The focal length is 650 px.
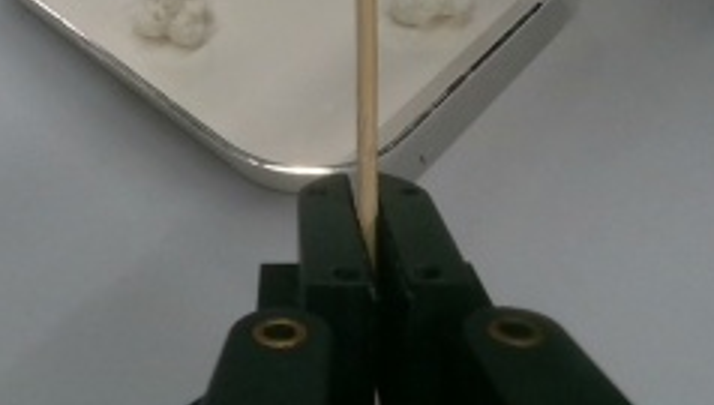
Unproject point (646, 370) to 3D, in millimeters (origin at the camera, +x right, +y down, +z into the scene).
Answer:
(65, 38, 156)

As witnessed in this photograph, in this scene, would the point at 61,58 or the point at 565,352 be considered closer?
the point at 565,352

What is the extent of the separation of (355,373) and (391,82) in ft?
0.42

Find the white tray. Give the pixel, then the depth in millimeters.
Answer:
[493, 88], 200 millimeters

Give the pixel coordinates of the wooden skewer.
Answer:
(367, 25)

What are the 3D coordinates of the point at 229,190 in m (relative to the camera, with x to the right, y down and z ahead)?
(-0.033, -0.003, 0.164)

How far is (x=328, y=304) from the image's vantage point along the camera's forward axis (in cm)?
7.6

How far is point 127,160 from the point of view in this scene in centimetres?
16.5

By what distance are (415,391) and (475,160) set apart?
0.377 feet

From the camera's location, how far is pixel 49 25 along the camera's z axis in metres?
0.19

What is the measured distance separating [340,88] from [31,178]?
87mm

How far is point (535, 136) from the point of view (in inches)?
7.54

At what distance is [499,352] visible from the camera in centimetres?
6.8

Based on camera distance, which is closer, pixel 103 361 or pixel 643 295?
pixel 103 361

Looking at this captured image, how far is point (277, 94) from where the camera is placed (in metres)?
0.18

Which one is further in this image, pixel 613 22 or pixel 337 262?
pixel 613 22

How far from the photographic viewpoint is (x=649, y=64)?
21.7cm

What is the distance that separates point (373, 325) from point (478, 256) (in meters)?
0.09

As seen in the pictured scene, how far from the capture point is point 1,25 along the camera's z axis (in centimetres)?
18.4
